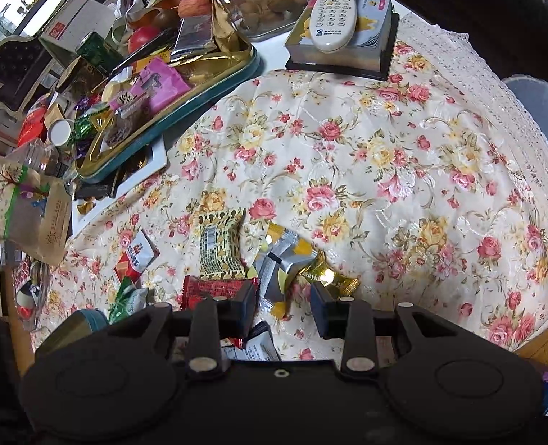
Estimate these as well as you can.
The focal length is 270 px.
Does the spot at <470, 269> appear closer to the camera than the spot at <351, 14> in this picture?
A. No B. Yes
B.
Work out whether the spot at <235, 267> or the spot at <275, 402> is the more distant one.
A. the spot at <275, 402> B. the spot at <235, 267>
B.
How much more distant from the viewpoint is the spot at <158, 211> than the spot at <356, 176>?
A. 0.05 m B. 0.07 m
B.
